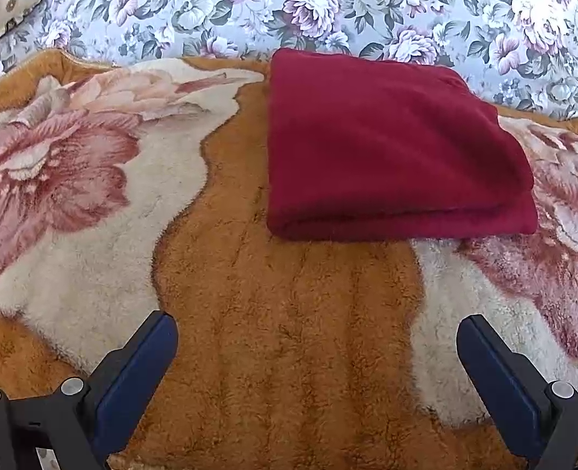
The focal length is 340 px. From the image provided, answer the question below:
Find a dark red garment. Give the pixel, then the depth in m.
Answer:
[392, 153], 0.188 m

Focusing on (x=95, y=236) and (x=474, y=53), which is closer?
(x=95, y=236)

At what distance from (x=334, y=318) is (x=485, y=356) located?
0.09 m

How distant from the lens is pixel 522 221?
195 mm

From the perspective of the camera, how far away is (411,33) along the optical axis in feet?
1.28

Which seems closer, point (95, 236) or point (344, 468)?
point (344, 468)

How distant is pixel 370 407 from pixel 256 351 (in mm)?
59

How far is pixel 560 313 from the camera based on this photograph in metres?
0.16

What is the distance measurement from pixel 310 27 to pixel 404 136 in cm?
31.1

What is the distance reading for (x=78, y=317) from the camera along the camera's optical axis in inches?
5.94

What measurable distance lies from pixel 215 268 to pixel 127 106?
243 mm

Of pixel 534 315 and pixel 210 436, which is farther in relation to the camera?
pixel 534 315

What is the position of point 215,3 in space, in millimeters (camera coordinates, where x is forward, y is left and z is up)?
(394, 114, 331)

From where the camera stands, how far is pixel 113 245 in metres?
0.18

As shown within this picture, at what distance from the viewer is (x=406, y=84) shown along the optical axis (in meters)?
0.22

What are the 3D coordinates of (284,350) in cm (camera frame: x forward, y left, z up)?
(15.1, 0.3, -5.4)

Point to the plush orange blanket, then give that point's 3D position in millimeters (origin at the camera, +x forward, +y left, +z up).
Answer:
(289, 360), at (148, 1, -58)

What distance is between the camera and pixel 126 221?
19.4 centimetres

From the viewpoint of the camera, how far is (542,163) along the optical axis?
27.6 cm
